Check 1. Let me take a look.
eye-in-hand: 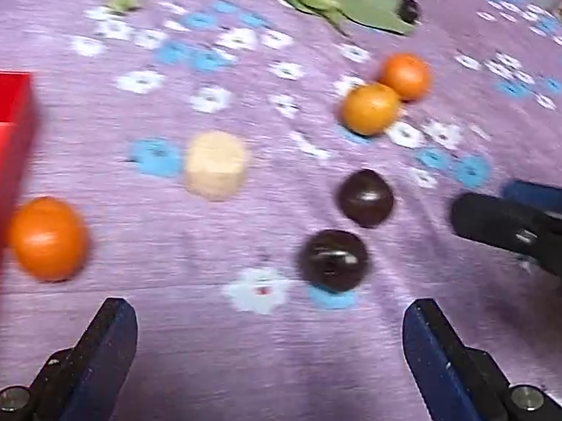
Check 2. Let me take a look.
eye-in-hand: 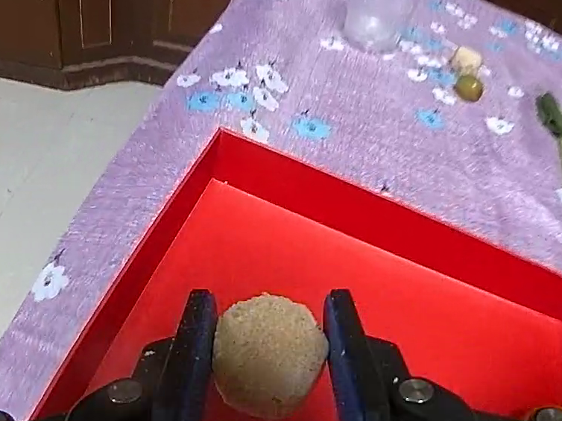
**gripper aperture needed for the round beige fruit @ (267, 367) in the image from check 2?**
2.8 centimeters

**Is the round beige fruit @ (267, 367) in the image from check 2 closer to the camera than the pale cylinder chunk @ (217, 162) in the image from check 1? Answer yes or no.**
Yes

